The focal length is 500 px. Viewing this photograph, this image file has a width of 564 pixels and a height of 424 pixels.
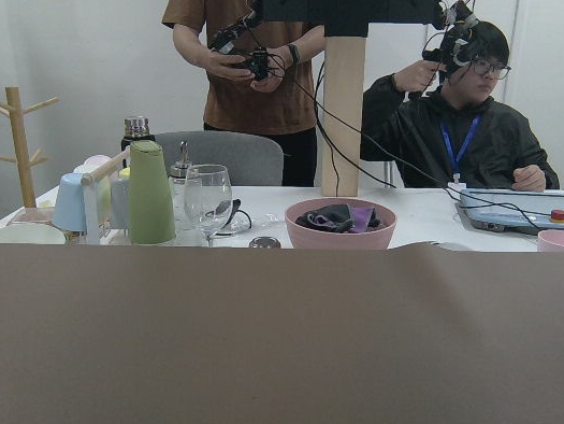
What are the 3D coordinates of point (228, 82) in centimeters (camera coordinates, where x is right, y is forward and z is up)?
(-17.4, 162.4, 41.9)

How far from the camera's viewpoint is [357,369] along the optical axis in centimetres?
45.0

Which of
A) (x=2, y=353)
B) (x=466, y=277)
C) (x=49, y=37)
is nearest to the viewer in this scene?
(x=2, y=353)

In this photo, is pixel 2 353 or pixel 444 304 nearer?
pixel 2 353

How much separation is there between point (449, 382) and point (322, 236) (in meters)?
0.380

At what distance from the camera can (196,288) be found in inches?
23.37

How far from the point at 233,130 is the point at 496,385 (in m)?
1.355

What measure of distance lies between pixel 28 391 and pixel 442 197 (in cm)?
112.9

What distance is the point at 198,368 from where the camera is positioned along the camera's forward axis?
451 mm

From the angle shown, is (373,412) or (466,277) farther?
(466,277)

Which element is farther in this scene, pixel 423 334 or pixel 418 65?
pixel 418 65

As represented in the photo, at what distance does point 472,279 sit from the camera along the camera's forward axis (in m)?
0.621

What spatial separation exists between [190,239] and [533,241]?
70.2 centimetres

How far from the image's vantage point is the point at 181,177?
0.904 meters

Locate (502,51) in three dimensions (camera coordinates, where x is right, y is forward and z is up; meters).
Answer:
(0.665, 1.505, 0.486)

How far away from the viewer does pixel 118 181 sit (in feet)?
2.729

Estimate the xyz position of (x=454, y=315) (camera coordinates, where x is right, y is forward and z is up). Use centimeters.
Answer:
(18.8, 54.0, -11.3)

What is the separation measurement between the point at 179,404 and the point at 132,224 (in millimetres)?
406

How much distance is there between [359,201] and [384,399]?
0.572 meters

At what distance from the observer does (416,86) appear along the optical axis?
132.2 cm

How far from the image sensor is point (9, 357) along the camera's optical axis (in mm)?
464

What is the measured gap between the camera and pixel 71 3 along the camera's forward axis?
94.52 inches

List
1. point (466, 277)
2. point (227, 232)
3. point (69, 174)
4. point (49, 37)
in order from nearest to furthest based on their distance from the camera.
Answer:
1. point (466, 277)
2. point (69, 174)
3. point (227, 232)
4. point (49, 37)
